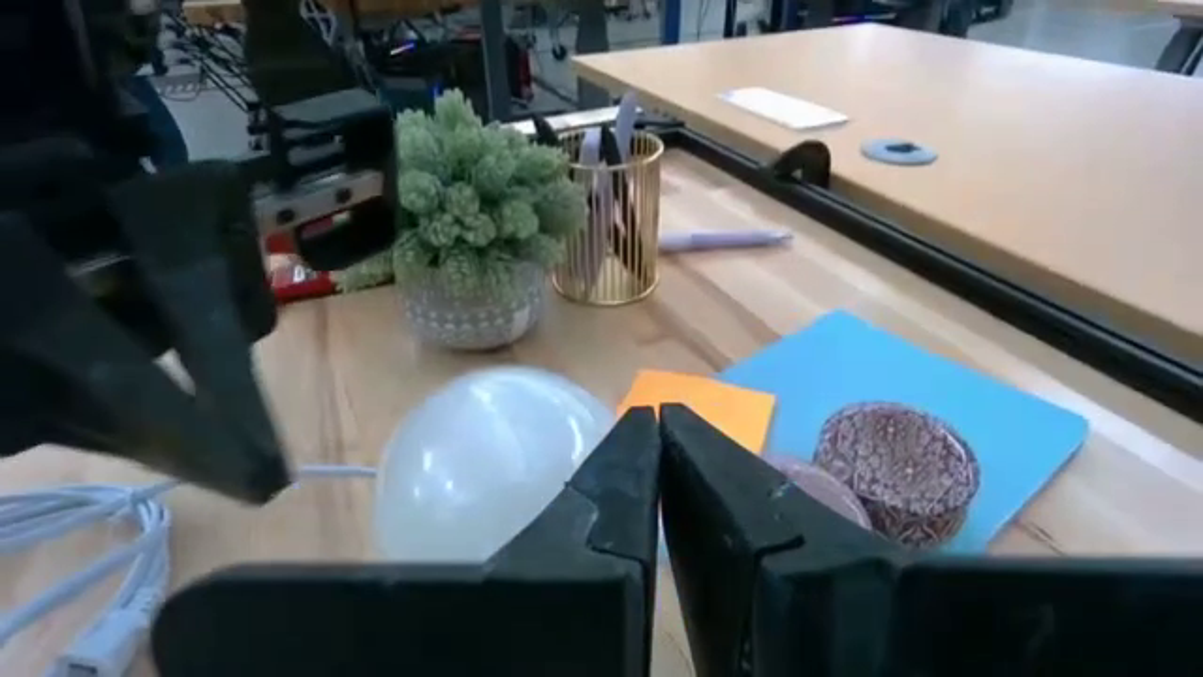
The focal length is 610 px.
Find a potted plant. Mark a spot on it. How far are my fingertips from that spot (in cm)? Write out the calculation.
Where the fingertips would meet: pixel (659, 443), depth ≈ 10.9 cm
Potted plant: pixel (491, 200), depth ≈ 33.2 cm
Forward = object depth - fingertip depth = 33.2 - 10.9 = 22.3 cm
Right of the fingertips ≈ -6.9 cm
Down from the fingertips ≈ -9.4 cm
Total distance = sqrt(forward^2 + right^2 + down^2) = sqrt(22.3^2 + (-6.9)^2 + (-9.4)^2) = 25.2 cm
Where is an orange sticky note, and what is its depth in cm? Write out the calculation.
Pixel: (737, 407)
Edges: (632, 386), (768, 425)
Apparent span = sqrt((768 - 632)^2 + (425 - 386)^2) = 141 px
Real span ≈ 7.5 cm
Depth = focal length * real span / apparent span = 610 * 7.5 / 141 = 32.4 cm
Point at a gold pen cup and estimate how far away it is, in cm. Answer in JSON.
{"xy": [608, 275], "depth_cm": 42.4}
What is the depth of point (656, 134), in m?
0.677
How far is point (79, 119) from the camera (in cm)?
15.1
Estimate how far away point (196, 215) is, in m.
0.148
